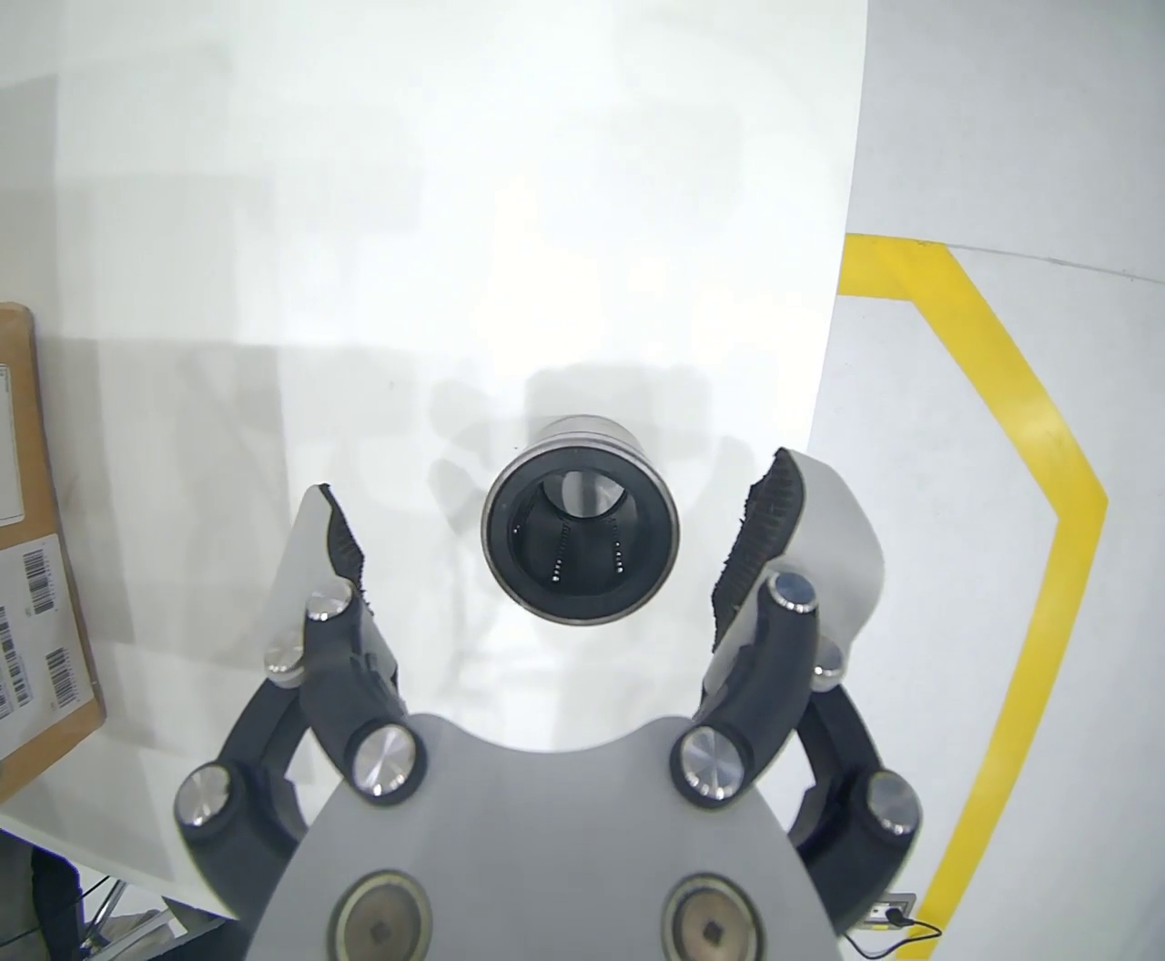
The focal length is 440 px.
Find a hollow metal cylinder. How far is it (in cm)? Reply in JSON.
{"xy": [596, 491], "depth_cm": 17.3}
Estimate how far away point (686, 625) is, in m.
0.182
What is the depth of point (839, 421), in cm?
72.0
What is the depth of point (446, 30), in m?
0.144
